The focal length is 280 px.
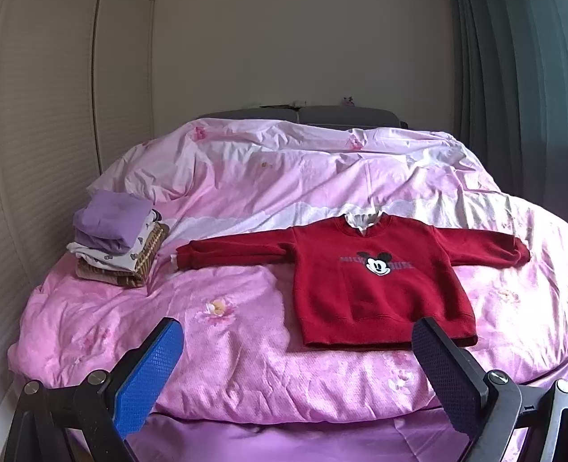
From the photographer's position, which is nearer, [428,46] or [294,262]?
[294,262]

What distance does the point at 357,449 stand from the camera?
0.294 meters

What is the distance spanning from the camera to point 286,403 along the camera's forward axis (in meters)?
0.336

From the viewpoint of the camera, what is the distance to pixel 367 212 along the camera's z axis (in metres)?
0.762

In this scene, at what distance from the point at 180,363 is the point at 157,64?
9.160ft

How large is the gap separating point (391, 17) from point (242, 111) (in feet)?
5.927

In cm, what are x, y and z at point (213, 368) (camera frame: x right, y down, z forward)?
(-10.9, 20.4, 36.9)

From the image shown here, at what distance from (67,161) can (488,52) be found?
10.658 feet

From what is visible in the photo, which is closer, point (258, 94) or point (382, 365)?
point (382, 365)

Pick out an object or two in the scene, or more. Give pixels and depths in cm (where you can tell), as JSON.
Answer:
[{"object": "smooth purple sheet", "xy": [282, 461], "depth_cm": 27.9}, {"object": "wardrobe wall", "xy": [45, 151]}, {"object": "red sweatshirt", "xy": [372, 281], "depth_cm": 49.5}, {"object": "bed", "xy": [229, 367], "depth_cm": 37.1}]

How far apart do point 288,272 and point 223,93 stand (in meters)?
2.337

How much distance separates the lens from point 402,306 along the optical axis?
17.24 inches

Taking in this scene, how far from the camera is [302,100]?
2.396 meters

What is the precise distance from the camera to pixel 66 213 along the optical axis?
4.246 ft

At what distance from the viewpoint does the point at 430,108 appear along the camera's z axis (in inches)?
93.56

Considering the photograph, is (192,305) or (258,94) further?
(258,94)

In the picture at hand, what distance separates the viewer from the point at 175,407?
33.3 cm

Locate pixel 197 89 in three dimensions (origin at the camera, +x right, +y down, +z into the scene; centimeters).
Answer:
(-84.4, -136.5, 231.2)
